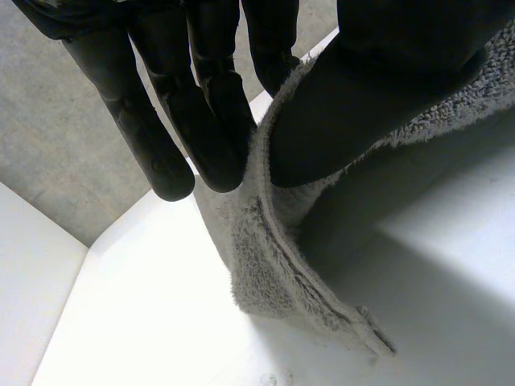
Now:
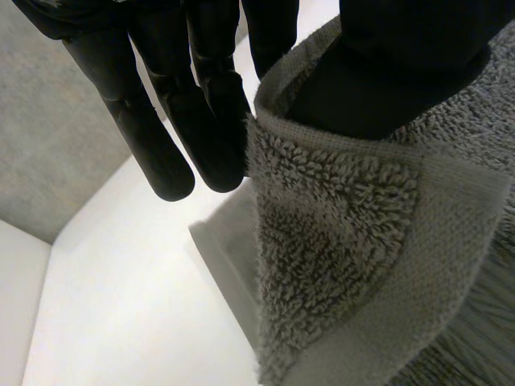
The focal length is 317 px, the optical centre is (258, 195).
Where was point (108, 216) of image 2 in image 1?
[142, 222]
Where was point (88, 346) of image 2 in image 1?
[102, 334]
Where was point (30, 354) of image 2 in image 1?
[51, 341]
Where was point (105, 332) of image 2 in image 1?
[120, 322]
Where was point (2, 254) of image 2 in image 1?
[45, 248]
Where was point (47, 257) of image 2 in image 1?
[82, 258]
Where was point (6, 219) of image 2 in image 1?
[54, 218]
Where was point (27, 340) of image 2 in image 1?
[51, 328]
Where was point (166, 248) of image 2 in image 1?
[189, 247]
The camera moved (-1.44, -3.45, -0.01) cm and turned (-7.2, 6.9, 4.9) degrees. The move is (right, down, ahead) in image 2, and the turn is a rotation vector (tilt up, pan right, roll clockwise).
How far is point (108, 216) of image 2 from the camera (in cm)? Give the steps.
Same point in image 1: (142, 222)
Lens distortion: small
With the camera's turn undone = (142, 222) rotated by (7.2, -6.9, -4.9) degrees = (98, 194)
Disparity in y = 194 - 216 = -22 px
Pixels from centre = 194 - 195 = -1 px
Depth = (focal length * move down - pixels from centre * move ahead) / disparity = (317 * (-3.45) - (-1) * (-0.01)) / (-22) = (-1093.65 - 0.01) / (-22) = -1093.66 / (-22) = 49.7 cm
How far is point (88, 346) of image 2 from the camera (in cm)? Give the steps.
Same point in image 1: (102, 334)
Lens distortion: small
With the camera's turn undone = (102, 334) rotated by (7.2, -6.9, -4.9) degrees = (72, 311)
Disparity in y = 311 - 346 = -35 px
Pixels from centre = 311 - 195 = 116 px
Depth = (focal length * move down - pixels from centre * move ahead) / disparity = (317 * (-3.45) - 116 * (-0.01)) / (-35) = (-1093.65 - (-1.16)) / (-35) = -1092.49 / (-35) = 31.2 cm
